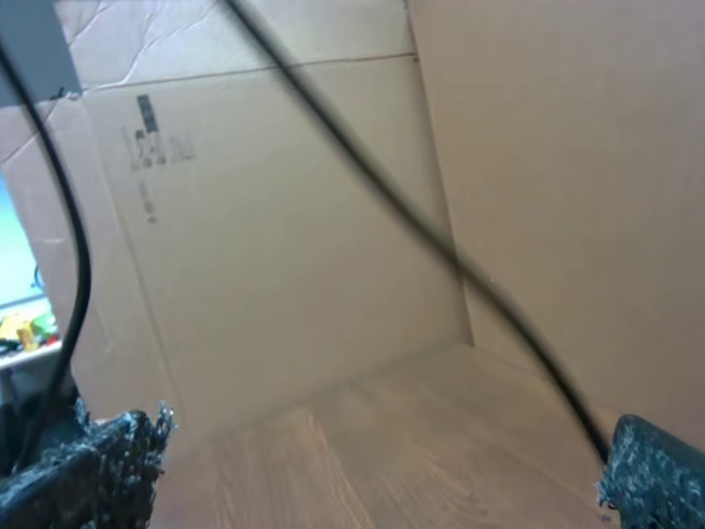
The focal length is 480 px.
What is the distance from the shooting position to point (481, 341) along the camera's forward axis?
101.9 centimetres

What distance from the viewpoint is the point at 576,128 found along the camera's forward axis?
60.0 centimetres

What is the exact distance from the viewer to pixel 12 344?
13.157 feet

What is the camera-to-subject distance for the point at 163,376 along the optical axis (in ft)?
3.117

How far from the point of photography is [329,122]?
1.021 metres

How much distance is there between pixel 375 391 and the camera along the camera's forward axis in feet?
3.179

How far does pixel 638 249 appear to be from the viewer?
21.83 inches

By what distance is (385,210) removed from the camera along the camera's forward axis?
105.9 centimetres

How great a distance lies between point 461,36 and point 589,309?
0.497m

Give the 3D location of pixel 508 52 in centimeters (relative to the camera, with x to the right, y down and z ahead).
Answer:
(23.3, -31.5, 68.7)

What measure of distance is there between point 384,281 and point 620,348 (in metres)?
0.535

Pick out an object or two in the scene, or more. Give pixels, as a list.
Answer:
- taut black cable (411,221)

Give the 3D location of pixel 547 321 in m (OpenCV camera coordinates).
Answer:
(0.324, 0.094, 0.769)

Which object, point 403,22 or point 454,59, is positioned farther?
point 403,22

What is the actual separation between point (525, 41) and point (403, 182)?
17.94 inches

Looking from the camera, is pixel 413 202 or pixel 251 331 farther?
pixel 413 202

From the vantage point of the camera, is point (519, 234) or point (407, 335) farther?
point (407, 335)

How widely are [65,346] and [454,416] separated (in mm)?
701
